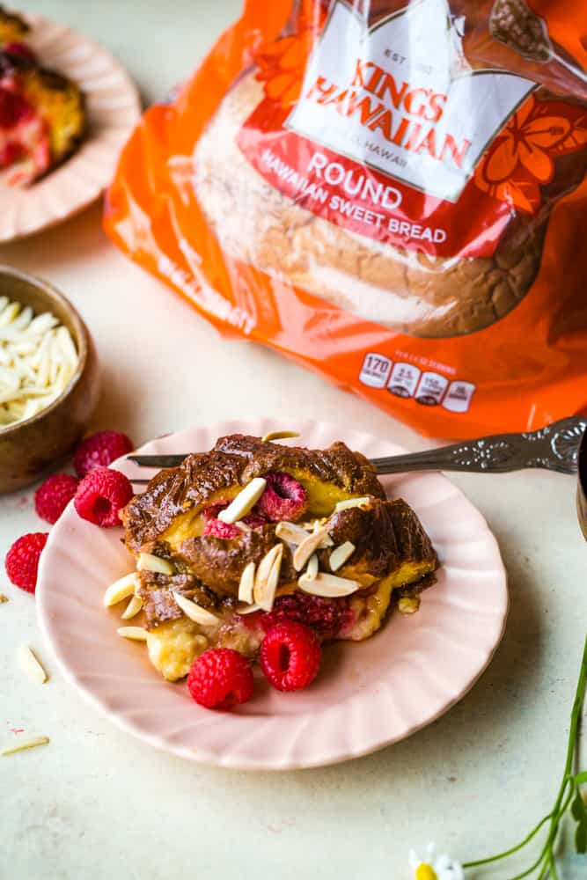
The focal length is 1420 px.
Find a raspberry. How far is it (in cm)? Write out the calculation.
Position in the image: (311, 613)
Opposite edges: (263, 614), (354, 617)
Size in the image = √((354 − 263)² + (617 − 614)²) = 91 px
True size ≈ 3.2 cm
Distance from the camera = focal length × true size ÷ size in the image = 1420 × 3.2 ÷ 91 = 49.9 cm
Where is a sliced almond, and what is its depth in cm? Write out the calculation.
Position in the image: (267, 577)
Opposite edges: (261, 607), (276, 544)
Size in the image = √((276 − 261)² + (607 − 544)²) = 65 px
True size ≈ 2.3 cm
Distance from the camera = focal length × true size ÷ size in the image = 1420 × 2.3 ÷ 65 = 50.2 cm
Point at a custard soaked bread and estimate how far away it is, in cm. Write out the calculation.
Position in the image: (268, 548)
Opposite edges: (139, 564), (421, 527)
Size in the image = √((421 − 139)² + (564 − 527)²) = 284 px
True size ≈ 10.2 cm
Distance from the camera = focal length × true size ÷ size in the image = 1420 × 10.2 ÷ 284 = 51.0 cm
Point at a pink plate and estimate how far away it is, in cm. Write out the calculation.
Position in the image: (347, 677)
Opposite edges: (55, 649), (502, 624)
Size in the image = √((502 − 55)² + (649 − 624)²) = 448 px
True size ≈ 15.8 cm
Distance from the camera = focal length × true size ÷ size in the image = 1420 × 15.8 ÷ 448 = 50.1 cm
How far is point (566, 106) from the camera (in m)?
0.564
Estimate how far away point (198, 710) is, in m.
0.486
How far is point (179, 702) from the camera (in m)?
0.487
